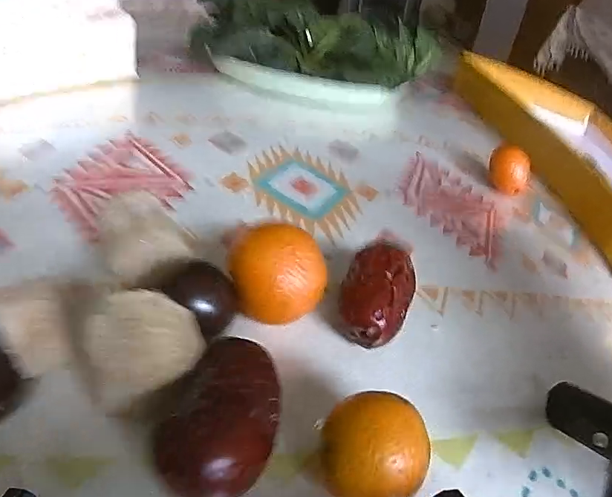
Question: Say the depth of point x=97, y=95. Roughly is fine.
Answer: It's 29 centimeters away.

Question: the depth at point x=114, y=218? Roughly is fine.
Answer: It's about 15 centimeters away.

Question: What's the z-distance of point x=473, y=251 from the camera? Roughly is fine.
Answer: Point x=473, y=251 sits about 23 centimeters away.

